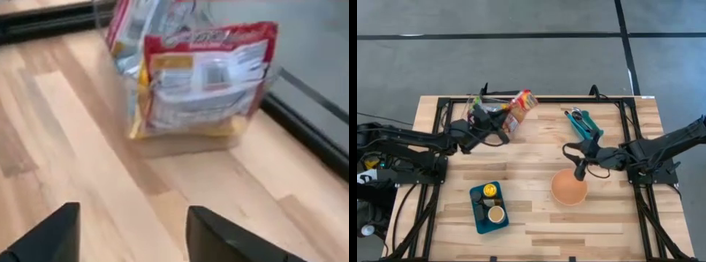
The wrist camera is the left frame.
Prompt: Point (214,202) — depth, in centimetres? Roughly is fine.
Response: 41

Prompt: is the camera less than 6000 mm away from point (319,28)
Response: Yes.

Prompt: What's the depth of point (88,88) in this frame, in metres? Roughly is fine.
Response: 0.53

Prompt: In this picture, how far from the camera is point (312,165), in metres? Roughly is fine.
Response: 0.49

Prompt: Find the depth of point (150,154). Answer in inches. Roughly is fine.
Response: 18

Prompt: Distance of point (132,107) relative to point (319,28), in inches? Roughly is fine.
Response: 119

